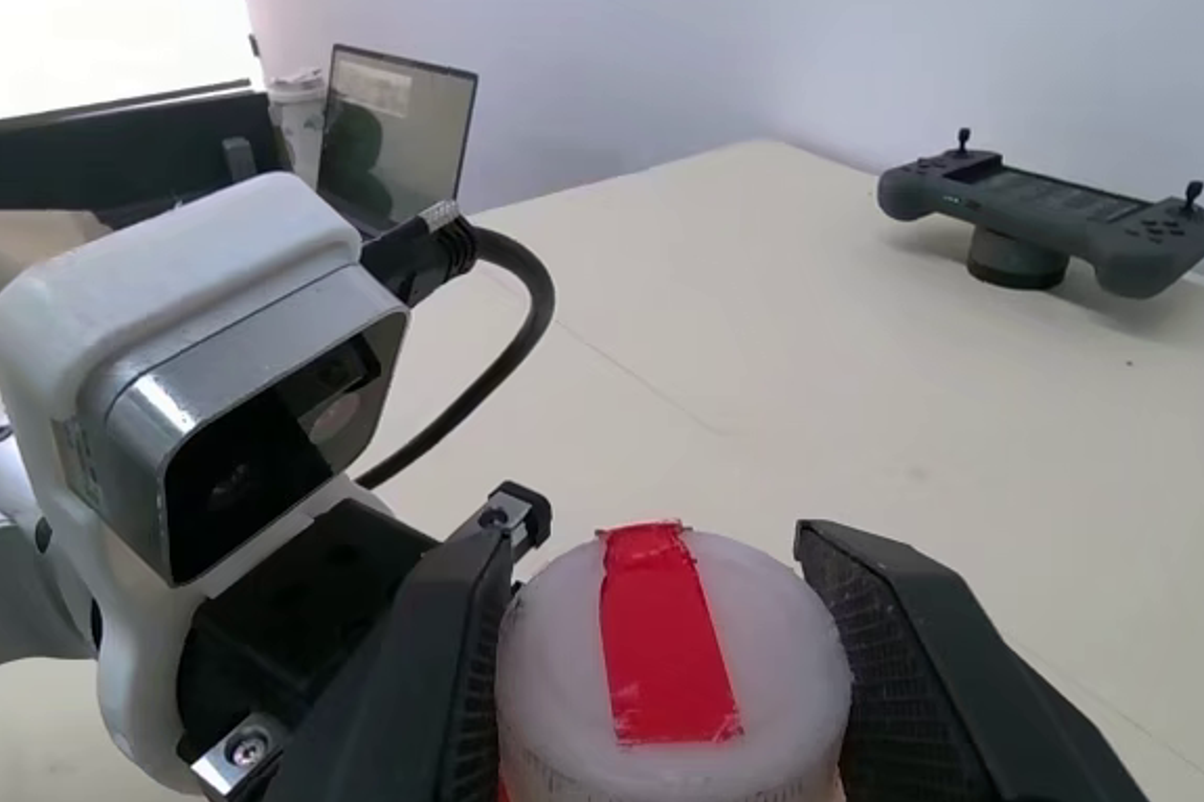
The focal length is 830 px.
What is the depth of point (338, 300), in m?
0.11
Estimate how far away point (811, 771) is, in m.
0.07
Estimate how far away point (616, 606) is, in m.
0.09
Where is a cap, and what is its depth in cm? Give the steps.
Position in the image: (671, 740)
Edges: (501, 731), (842, 731)
Apparent size = 842 − 501 = 341 px
Physical size ≈ 3.3 cm
Depth = focal length × physical size / apparent size = 830 × 3.3 / 341 = 8.0 cm
